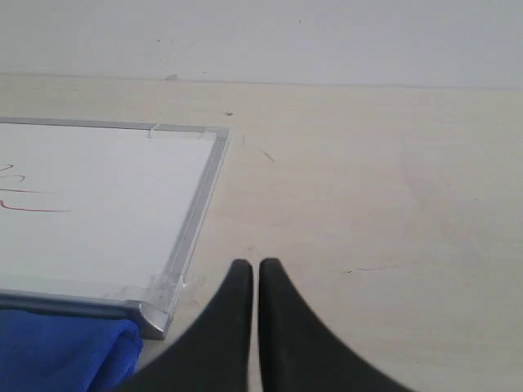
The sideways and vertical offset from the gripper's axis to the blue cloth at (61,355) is 4.7 inches left and 4.5 inches down.
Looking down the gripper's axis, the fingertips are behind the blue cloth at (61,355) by 3.7 inches.
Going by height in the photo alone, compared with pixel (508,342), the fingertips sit higher.
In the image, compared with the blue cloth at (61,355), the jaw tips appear higher.
